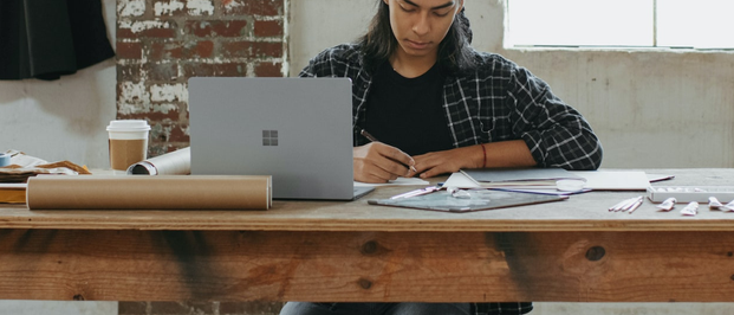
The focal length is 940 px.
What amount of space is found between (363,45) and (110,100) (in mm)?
1073

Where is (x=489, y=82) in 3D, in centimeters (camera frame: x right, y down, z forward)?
(30, -18, 223)

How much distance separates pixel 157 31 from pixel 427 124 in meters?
1.01

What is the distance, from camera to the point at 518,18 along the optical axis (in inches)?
118

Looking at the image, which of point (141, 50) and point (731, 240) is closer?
point (731, 240)

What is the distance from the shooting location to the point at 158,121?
111 inches

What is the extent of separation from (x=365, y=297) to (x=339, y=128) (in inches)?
10.7

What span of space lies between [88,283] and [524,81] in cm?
121

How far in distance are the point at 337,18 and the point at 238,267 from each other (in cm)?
162

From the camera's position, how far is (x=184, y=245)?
1424 mm

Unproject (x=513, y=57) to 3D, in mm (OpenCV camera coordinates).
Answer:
(464, -316, 2935)

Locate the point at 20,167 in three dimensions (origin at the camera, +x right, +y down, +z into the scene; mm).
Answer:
(-601, 17, 1650)

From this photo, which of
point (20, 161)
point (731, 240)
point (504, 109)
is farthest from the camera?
point (504, 109)

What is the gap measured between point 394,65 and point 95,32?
3.67ft

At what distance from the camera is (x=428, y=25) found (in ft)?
6.73

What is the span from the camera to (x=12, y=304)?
9.98 ft

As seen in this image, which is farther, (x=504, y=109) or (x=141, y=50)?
(x=141, y=50)

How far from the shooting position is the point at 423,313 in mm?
1658

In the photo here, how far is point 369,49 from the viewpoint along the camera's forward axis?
88.1 inches

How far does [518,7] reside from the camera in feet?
9.81

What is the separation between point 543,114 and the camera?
2.22 meters

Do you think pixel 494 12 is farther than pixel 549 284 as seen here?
Yes

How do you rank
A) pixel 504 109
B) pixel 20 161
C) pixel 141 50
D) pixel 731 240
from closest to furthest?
1. pixel 731 240
2. pixel 20 161
3. pixel 504 109
4. pixel 141 50
